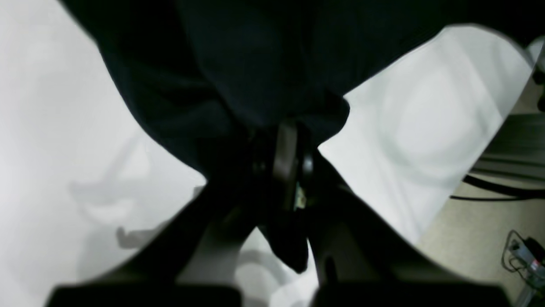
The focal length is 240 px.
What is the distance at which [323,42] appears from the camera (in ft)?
0.625

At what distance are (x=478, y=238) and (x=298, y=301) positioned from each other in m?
1.455

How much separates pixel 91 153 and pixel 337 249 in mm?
179

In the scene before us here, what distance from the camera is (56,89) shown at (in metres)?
0.162

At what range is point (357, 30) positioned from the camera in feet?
0.643

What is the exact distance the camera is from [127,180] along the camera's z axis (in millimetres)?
175

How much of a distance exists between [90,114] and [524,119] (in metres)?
0.414

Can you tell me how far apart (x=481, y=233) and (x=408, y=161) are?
141.3 centimetres

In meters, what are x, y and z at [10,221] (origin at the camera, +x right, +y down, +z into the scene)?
(-0.178, 0.046, 0.161)

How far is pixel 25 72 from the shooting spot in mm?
157

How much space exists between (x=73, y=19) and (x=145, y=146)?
0.093m

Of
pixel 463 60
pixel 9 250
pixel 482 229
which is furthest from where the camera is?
pixel 482 229

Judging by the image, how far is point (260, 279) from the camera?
20.2 centimetres

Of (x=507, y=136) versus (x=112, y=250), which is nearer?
(x=112, y=250)

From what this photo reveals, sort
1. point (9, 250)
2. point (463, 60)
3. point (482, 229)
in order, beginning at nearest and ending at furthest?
point (9, 250) < point (463, 60) < point (482, 229)

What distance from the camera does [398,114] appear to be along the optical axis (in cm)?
21.8

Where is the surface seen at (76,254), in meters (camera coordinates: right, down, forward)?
(-0.141, 0.072, 0.171)

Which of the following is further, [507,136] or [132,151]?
[507,136]

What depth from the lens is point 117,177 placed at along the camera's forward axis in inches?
6.82

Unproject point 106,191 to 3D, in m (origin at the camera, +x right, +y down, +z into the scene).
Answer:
(-0.119, 0.027, 0.172)

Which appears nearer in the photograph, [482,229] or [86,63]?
[86,63]

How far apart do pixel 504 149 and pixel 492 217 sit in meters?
1.314

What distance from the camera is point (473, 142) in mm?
236
